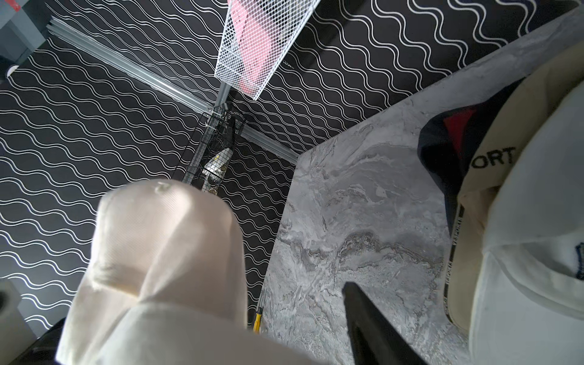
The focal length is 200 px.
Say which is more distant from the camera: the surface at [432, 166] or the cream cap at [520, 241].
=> The surface at [432, 166]
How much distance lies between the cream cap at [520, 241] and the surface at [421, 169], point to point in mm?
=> 289 mm
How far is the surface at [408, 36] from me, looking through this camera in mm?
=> 409 mm
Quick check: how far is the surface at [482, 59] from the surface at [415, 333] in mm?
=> 455 mm
